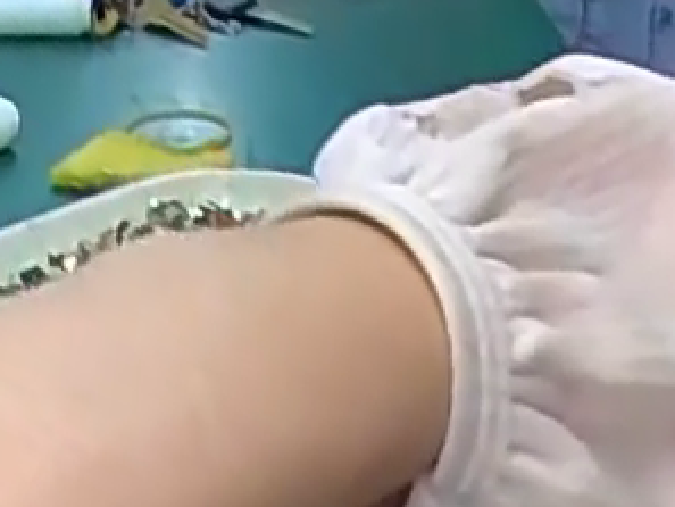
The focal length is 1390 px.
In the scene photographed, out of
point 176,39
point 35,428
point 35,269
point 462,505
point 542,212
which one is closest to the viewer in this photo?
point 35,428

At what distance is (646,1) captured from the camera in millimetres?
1205

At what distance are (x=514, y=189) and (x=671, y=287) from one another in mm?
31

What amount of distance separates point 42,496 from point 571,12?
1.11m

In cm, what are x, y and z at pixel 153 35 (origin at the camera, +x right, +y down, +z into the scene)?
(-8.3, -9.9, 62.7)

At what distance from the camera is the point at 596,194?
24.7 centimetres

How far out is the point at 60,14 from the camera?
0.62m

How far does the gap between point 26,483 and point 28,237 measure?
0.24 m

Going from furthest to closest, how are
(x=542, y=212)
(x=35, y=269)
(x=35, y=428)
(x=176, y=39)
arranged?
1. (x=176, y=39)
2. (x=35, y=269)
3. (x=542, y=212)
4. (x=35, y=428)

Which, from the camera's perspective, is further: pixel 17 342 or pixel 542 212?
pixel 542 212

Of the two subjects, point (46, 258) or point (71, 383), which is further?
point (46, 258)

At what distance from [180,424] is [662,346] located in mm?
84

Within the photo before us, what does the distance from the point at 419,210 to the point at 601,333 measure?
0.04 m

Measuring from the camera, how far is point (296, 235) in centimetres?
22.6

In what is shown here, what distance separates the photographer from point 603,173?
0.25 m

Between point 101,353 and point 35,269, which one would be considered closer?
point 101,353

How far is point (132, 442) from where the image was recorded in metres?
0.18

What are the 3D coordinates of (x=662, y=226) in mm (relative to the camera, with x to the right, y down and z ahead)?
(56, -5, 244)

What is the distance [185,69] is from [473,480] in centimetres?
42.8

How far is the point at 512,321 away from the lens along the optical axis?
8.59 inches

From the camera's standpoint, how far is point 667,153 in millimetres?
250

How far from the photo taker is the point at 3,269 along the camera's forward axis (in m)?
0.40

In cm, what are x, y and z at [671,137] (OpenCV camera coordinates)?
(5.9, -2.1, 25.1)
